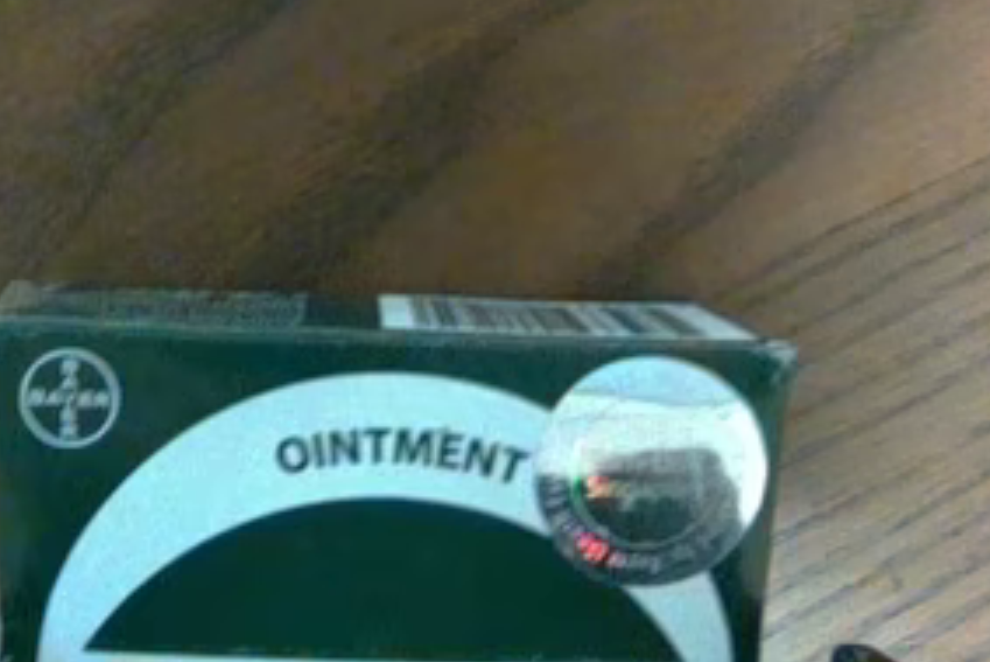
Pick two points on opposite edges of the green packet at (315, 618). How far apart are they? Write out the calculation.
Physical span ~ 6.0 cm
Edges: (5, 618), (757, 618)
Apparent span = 757 - 5 = 752 px
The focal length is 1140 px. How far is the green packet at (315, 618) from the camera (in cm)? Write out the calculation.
Distance = focal length * physical span / apparent span = 1140 * 6.0 / 752 = 9.1 cm
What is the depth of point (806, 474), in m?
0.115
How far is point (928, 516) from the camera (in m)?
0.116
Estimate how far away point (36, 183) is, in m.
0.109
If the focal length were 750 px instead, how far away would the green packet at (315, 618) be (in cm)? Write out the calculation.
Distance = focal length * physical span / apparent span = 750 * 6.0 / 752 = 6.0 cm
